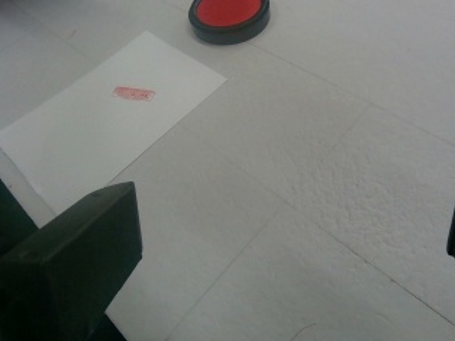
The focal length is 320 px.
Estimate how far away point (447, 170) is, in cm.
18.2
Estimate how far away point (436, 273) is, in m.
0.156
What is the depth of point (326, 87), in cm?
22.3
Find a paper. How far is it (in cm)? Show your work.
Position in the image: (71, 144)
Endpoints: (25, 176), (195, 60)
Apparent span = √((195 - 25)² + (176 - 60)²) = 206 px
Physical span ≈ 14.7 cm
Distance from the camera = focal length · physical span / apparent span = 320 · 14.7 / 206 = 22.8 cm
